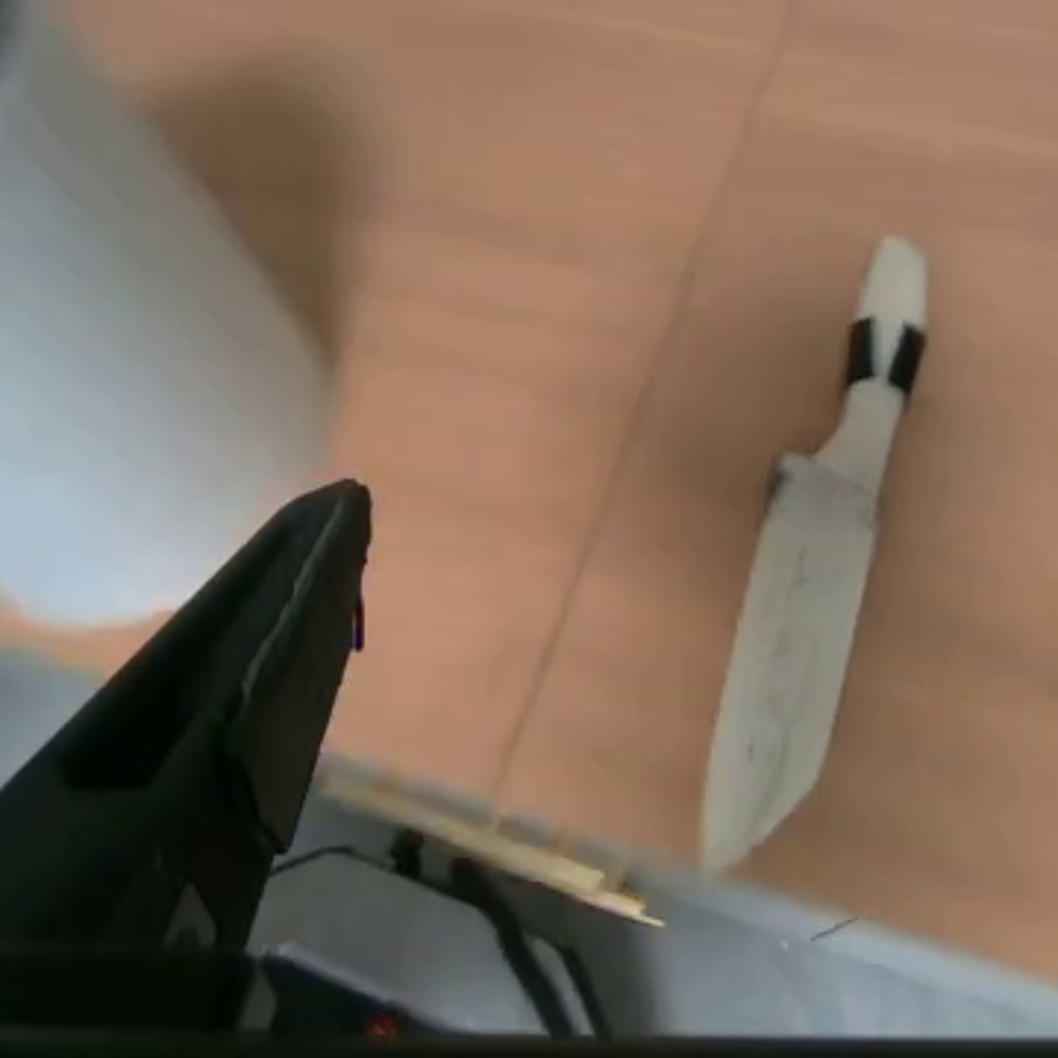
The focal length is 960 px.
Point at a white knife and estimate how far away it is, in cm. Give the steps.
Location: (797, 618)
Opposite edges: (759, 543), (868, 569)
Apparent span = √((868 - 759)² + (569 - 543)²) = 112 px
Real span ≈ 4.0 cm
Distance from the camera = focal length × real span / apparent span = 960 × 4.0 / 112 = 34.3 cm
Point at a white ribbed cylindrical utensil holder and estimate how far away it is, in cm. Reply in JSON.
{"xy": [27, 365], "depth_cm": 26.1}
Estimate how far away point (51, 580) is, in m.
0.33
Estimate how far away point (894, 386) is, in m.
0.37
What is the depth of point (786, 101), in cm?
46.0
